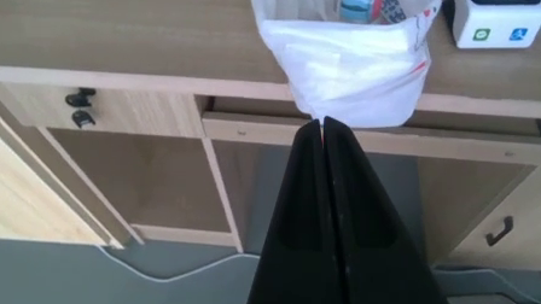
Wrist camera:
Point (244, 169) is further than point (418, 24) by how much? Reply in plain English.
The extra depth of point (244, 169) over point (418, 24) is 0.553 m.
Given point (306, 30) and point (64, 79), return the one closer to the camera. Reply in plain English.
Looking at point (306, 30) and point (64, 79), what sits nearer the lens is point (306, 30).
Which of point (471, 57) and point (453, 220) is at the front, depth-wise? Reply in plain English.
Between point (471, 57) and point (453, 220), the lens is nearest to point (471, 57).
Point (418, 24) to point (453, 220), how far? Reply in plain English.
The real-world distance between point (418, 24) and point (453, 220) is approximately 0.613 m.
